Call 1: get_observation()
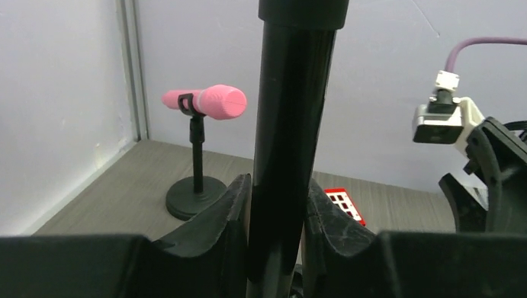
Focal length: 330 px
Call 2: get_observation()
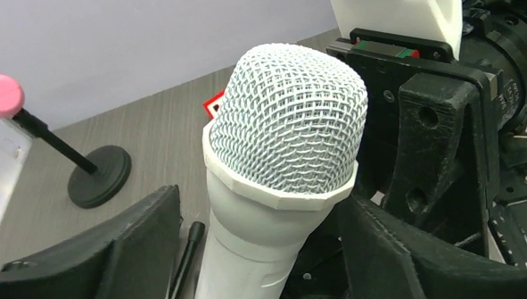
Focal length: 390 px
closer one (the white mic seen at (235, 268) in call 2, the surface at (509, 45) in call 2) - The white mic seen at (235, 268) in call 2
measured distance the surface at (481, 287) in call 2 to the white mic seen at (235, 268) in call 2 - 3.6 inches
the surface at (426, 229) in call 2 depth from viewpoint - 6.2 inches
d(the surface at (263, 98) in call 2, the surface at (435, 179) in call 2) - 2.9 inches
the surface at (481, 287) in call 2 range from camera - 2.0 inches
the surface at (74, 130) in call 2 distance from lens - 29.1 inches
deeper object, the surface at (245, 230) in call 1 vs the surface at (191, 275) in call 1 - The surface at (245, 230) in call 1
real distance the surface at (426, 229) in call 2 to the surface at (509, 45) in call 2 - 3.5 inches
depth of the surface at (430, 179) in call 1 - 27.0 inches
